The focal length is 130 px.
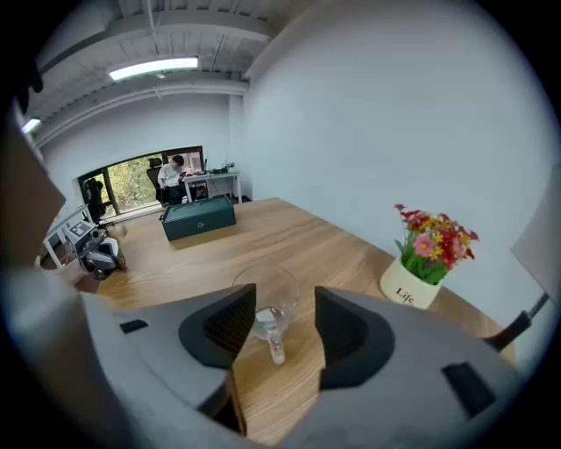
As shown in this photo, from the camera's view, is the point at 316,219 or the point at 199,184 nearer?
the point at 316,219

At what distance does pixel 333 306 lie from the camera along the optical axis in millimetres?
69

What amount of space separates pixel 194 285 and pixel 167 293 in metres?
0.060

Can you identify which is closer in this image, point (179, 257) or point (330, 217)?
point (179, 257)

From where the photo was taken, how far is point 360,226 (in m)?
0.866

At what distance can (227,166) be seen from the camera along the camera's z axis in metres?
2.195

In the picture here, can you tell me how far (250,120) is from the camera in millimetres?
1983

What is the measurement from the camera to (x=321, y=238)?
0.422 metres

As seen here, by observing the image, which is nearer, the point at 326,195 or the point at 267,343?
the point at 267,343

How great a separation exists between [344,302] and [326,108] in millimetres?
1262

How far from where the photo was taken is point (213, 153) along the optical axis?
2759 millimetres

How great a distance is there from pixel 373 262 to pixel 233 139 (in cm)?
327.2

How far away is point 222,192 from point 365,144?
319.5cm

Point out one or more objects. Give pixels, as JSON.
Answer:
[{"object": "glass cup", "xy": [266, 302]}]

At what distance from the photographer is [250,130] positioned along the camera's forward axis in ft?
6.758

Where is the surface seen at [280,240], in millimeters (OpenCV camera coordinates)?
(-5, 54, 402)

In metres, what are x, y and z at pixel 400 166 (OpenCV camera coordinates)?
(0.647, -0.311, 0.545)

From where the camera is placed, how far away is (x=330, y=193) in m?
1.038
